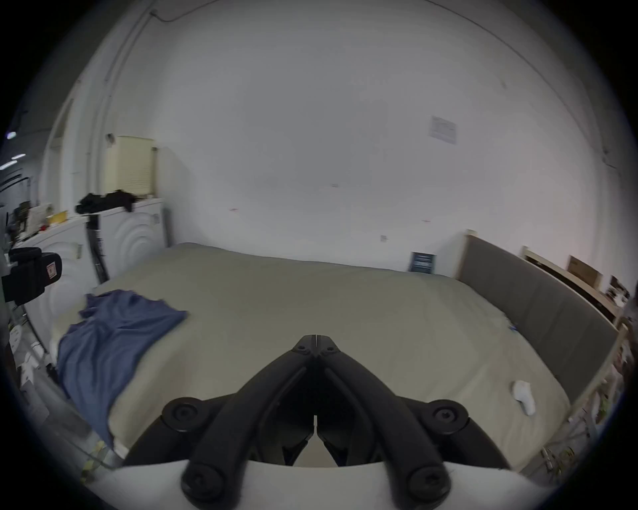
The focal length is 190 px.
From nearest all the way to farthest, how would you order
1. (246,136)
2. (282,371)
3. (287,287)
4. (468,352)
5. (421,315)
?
(282,371), (468,352), (421,315), (287,287), (246,136)

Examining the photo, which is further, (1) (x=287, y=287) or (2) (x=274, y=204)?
(2) (x=274, y=204)

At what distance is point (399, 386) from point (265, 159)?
122.8 cm

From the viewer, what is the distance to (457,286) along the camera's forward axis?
948mm

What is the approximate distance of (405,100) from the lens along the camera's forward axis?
2.830 ft

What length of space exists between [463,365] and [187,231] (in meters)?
1.70

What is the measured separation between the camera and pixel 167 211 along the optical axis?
3.693 feet

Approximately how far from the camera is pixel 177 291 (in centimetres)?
63.1

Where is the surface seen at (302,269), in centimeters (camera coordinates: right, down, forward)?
(-9.0, 7.3, 101.7)

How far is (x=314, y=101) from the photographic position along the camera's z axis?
89.3 centimetres

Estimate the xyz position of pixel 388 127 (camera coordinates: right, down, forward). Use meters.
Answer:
(0.424, -0.786, 0.933)

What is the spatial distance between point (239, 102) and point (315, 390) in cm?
142.0

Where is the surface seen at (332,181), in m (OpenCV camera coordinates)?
(0.076, -0.436, 1.051)

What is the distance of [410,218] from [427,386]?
3.242ft

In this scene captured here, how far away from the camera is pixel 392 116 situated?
0.91 m

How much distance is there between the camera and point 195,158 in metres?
1.00

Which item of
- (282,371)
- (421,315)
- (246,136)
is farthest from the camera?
(246,136)

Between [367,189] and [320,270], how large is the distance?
1.825 feet

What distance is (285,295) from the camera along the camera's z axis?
74.5cm

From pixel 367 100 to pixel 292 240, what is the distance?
1.01 metres

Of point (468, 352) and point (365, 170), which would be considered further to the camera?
point (365, 170)

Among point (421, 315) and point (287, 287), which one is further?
point (287, 287)

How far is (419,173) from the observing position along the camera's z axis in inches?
39.91
